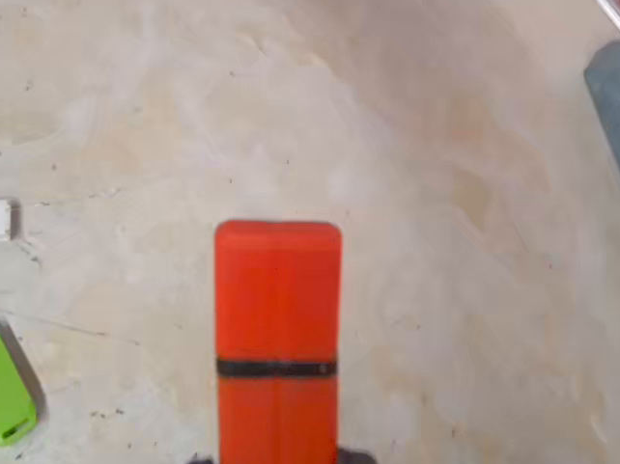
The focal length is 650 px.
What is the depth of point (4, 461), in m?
0.252
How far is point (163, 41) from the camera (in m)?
0.352
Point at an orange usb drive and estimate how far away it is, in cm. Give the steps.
Location: (276, 262)
Edge pixels: (219, 419), (336, 419)
Span in the image = 336 − 219 = 117 px
True span ≈ 1.6 cm
Distance = focal length × true span / span in the image = 650 × 1.6 / 117 = 8.9 cm
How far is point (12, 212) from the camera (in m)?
0.291
